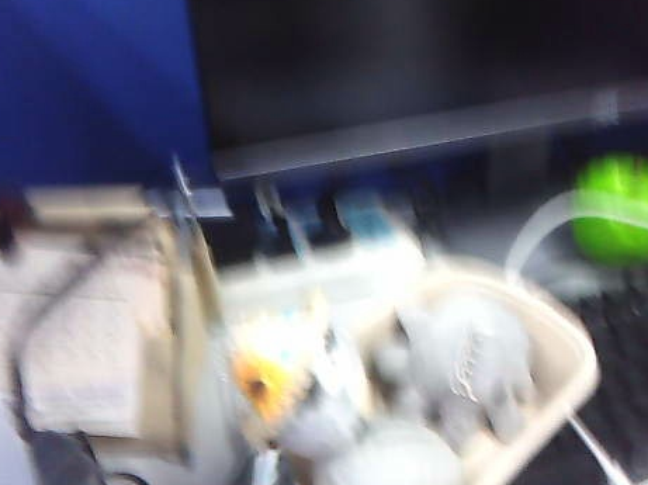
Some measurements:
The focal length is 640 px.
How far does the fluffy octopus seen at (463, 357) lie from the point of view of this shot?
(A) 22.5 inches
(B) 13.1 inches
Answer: B
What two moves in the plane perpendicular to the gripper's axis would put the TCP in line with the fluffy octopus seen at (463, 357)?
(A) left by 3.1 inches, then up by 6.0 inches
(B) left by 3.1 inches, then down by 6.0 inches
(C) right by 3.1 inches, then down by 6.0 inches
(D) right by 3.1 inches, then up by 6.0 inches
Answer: C
